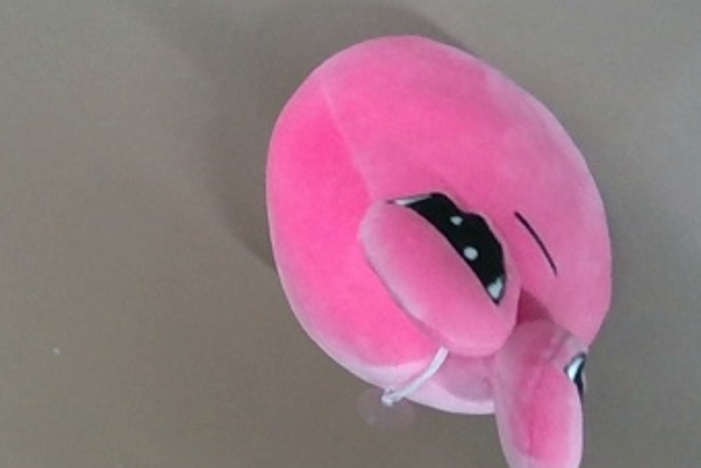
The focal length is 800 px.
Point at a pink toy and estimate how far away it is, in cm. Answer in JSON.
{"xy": [440, 225], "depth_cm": 26.4}
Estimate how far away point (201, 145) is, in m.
0.431
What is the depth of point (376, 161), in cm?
30.5
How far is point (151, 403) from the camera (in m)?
0.501
